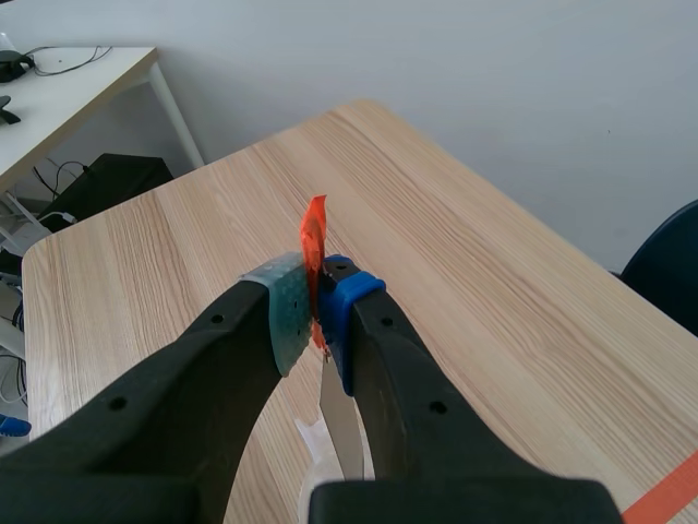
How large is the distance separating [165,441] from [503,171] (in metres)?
1.084

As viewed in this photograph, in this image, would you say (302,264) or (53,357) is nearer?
(302,264)

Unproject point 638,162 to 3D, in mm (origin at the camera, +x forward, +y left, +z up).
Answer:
(921, -618, 213)

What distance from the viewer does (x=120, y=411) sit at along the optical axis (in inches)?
2.46

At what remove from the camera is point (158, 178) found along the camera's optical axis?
1201 millimetres

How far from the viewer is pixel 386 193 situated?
0.595 m

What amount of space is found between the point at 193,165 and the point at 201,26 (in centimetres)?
41.6

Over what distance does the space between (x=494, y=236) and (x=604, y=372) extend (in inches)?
7.65

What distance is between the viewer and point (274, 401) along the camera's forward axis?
42.2cm

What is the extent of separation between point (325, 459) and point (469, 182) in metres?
0.396

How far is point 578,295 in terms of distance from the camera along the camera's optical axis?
45.3 cm

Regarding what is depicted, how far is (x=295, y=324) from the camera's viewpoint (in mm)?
115

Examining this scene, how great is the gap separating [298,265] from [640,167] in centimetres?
105.7

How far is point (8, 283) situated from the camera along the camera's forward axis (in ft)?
3.449

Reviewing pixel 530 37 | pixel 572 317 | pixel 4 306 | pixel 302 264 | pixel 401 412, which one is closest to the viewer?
pixel 401 412

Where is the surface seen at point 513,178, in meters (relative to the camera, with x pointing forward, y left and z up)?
(1.050, -0.388, 0.201)

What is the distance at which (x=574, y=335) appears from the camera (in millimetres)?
424

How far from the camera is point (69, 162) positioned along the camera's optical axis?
133.8 centimetres

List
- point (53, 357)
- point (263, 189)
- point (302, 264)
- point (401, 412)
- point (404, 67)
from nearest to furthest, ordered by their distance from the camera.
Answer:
point (401, 412) < point (302, 264) < point (53, 357) < point (263, 189) < point (404, 67)

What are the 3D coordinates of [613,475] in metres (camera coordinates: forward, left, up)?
(0.343, -0.210, -0.176)

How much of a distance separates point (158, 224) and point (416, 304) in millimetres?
390

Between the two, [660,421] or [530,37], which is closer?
[660,421]

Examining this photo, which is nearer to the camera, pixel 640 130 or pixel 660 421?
pixel 660 421
